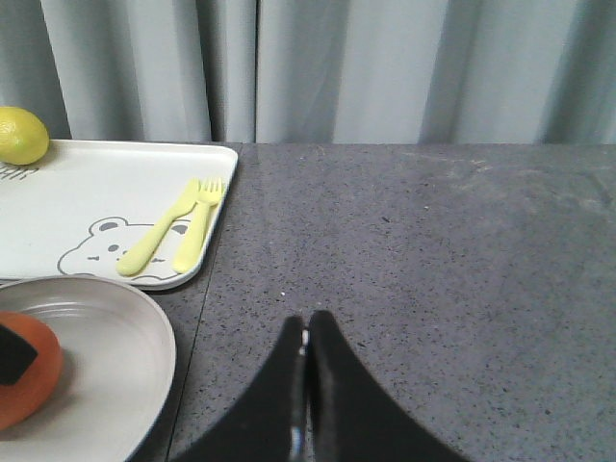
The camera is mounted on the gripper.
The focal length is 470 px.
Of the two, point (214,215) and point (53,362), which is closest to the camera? Point (53,362)
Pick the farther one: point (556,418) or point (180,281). Point (180,281)
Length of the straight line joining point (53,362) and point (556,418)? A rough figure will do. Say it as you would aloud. Thirty-two centimetres
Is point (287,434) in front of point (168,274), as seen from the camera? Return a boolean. True
